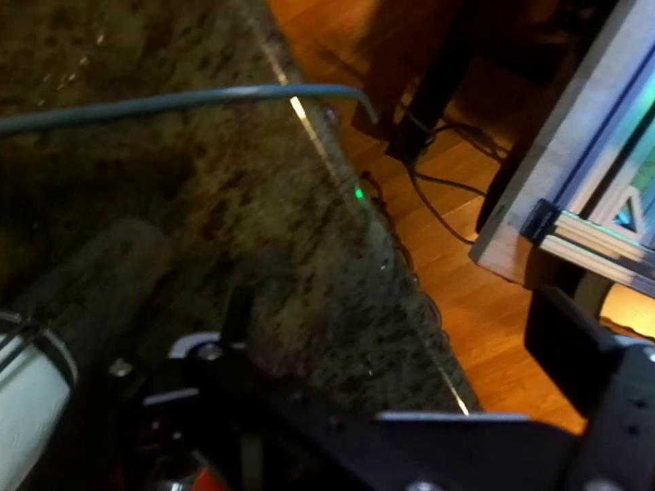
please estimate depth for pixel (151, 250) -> 0.383m
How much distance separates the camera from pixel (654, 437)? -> 0.085m
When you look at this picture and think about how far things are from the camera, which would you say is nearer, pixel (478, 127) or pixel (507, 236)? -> pixel (507, 236)
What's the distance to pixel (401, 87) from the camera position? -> 1.205m
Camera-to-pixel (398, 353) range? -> 0.416m
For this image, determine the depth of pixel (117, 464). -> 0.080m
